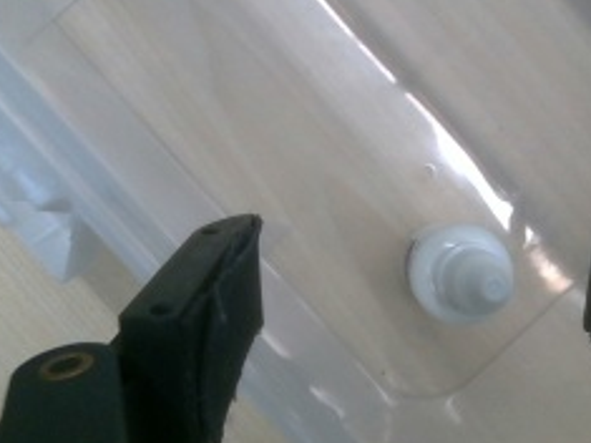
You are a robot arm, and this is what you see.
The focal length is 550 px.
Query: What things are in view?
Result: A clear plastic container, a small white round bottle or cap, a black gripper finger, some crinkled translucent plastic and a light wood-look surface.
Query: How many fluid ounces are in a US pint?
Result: 16 fluid ounces
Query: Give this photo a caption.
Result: A black gripper above a clear plastic container with a small white capped item inside.
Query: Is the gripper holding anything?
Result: No, the gripper doesn't appear to be holding anything.
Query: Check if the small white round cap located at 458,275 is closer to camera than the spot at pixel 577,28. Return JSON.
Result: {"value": true}
